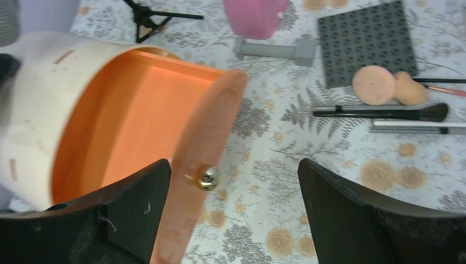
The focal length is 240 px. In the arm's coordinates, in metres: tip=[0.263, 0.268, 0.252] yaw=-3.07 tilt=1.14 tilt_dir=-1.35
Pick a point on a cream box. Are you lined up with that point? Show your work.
Cream box: pixel (38, 110)
Spot straight below the gripper: (284, 181)
Gap right in the picture ≈ -0.176 m
Gap up in the picture ≈ 0.053 m
Picture right, in the arm's axes = (cos(yaw), sin(yaw)) = (cos(-3.07), sin(-3.07)) = (-0.997, -0.072)
Picture up, in the arm's axes = (-sin(yaw), cos(yaw)) = (0.072, -0.997)
Move = gap right × picture right + gap up × picture up = -0.176 × (-0.997, -0.072) + 0.053 × (0.072, -0.997) = (0.179, -0.040) m
New position = tip + move = (0.263, 0.268) + (0.179, -0.040) = (0.442, 0.228) m
Length of the move = √(0.179² + (-0.040)²) = 0.183 m
Lined up (within 0.02 m)? 0.183 ≥ 0.02, so no
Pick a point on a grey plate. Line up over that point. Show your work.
Grey plate: pixel (367, 41)
Spot straight below the gripper: (284, 181)
Gap right in the picture ≈ 0.143 m
Gap up in the picture ≈ 0.214 m
Picture right, in the arm's axes = (cos(yaw), sin(yaw)) = (cos(-3.07), sin(-3.07)) = (-0.997, -0.072)
Picture up, in the arm's axes = (-sin(yaw), cos(yaw)) = (0.072, -0.997)
Move = gap right × picture right + gap up × picture up = 0.143 × (-0.997, -0.072) + 0.214 × (0.072, -0.997) = (-0.127, -0.224) m
New position = tip + move = (0.263, 0.268) + (-0.127, -0.224) = (0.136, 0.044) m
Length of the move = √((-0.127)² + (-0.224)²) = 0.257 m
Already lined up (within 0.02 m)? 0.257 ≥ 0.02, so no
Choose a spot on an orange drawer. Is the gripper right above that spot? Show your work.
Orange drawer: pixel (126, 121)
Spot straight below the gripper: (284, 181)
Gap right in the picture ≈ -0.147 m
Gap up in the picture ≈ 0.061 m
Picture right, in the arm's axes = (cos(yaw), sin(yaw)) = (cos(-3.07), sin(-3.07)) = (-0.997, -0.072)
Picture up, in the arm's axes = (-sin(yaw), cos(yaw)) = (0.072, -0.997)
Move = gap right × picture right + gap up × picture up = -0.147 × (-0.997, -0.072) + 0.061 × (0.072, -0.997) = (0.151, -0.050) m
New position = tip + move = (0.263, 0.268) + (0.151, -0.050) = (0.414, 0.218) m
Length of the move = √(0.151² + (-0.050)²) = 0.159 m
Lined up (within 0.02 m)? 0.159 ≥ 0.02, so no
